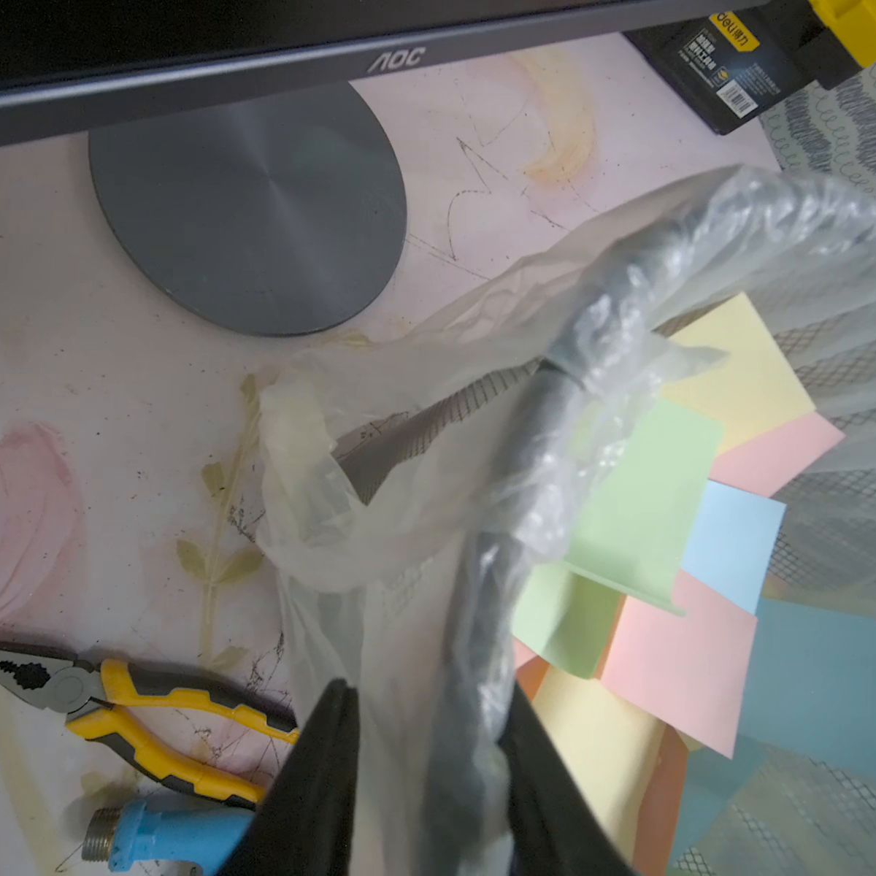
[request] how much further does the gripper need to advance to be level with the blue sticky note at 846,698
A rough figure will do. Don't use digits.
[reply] sixty-four millimetres
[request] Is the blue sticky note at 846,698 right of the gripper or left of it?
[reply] right
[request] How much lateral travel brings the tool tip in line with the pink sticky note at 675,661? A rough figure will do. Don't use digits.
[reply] right: ninety-three millimetres
